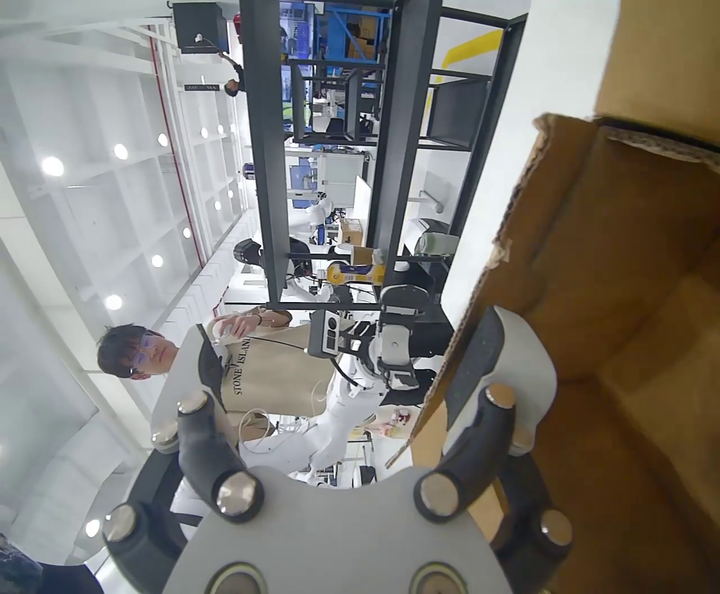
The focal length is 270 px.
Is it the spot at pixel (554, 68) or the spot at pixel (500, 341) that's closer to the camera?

the spot at pixel (500, 341)

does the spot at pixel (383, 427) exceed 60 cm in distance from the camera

yep

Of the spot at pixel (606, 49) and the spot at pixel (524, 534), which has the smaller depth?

the spot at pixel (524, 534)

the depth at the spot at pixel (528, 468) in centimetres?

7.4 cm

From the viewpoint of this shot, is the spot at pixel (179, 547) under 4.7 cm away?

nope

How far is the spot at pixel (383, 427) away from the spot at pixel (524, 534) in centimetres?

154.9 cm

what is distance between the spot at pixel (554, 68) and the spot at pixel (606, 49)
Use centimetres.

7.9 cm

